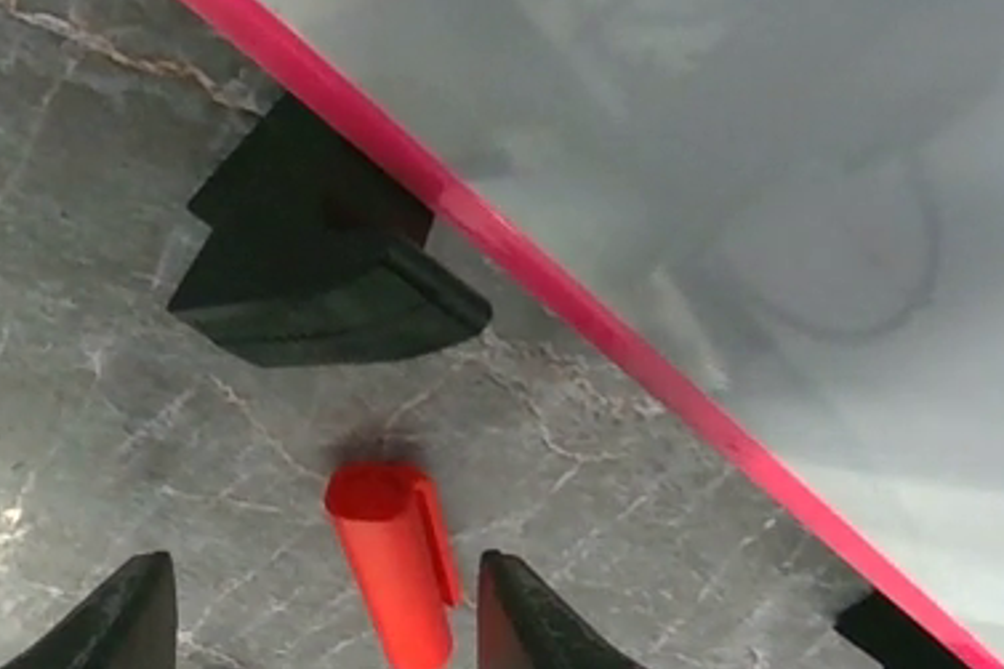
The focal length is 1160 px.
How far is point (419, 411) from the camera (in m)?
0.154
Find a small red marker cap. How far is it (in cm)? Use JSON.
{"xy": [387, 513], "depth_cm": 15.2}
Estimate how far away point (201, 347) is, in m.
0.139
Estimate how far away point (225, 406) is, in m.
0.147
